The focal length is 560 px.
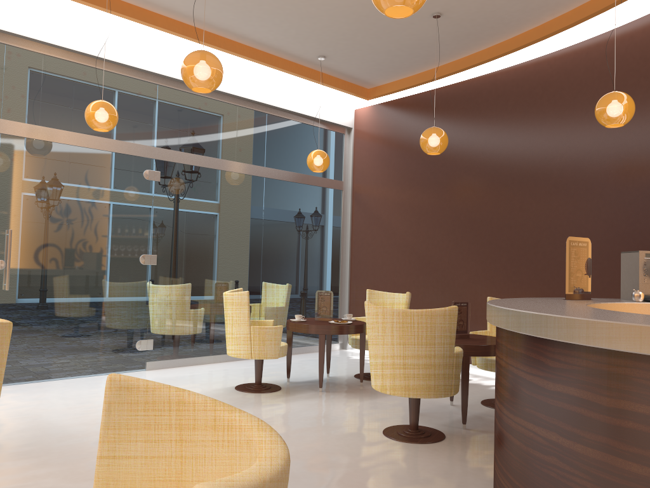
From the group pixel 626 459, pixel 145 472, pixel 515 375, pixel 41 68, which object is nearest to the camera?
pixel 145 472

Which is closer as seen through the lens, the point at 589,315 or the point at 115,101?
the point at 589,315

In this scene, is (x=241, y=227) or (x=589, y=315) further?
(x=241, y=227)

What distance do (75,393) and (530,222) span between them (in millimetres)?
5202

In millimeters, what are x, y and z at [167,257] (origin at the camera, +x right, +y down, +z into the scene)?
(-1900, 157, 6808)

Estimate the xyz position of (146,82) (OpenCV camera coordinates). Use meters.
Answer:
(-2.10, -1.91, 6.65)

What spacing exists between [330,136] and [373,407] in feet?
15.7

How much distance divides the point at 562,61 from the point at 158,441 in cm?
646

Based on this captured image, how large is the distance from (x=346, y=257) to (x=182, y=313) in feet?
9.65

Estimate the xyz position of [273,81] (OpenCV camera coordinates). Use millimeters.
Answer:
(-713, -2262, 7853)

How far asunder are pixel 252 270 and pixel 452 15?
4.01 metres

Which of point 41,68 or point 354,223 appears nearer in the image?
point 41,68

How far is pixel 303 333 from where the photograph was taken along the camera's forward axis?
27.2ft

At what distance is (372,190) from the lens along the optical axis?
860cm

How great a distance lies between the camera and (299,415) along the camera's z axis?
4.81m

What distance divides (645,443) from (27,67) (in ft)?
20.2

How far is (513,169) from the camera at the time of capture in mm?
6801

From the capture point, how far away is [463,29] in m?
6.37

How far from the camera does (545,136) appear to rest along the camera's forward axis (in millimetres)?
6452

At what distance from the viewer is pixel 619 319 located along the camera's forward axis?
2065 mm

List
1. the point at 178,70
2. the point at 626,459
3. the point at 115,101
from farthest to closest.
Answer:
the point at 178,70
the point at 115,101
the point at 626,459

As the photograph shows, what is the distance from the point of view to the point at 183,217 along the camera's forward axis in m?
6.96

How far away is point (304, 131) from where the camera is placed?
27.4 ft
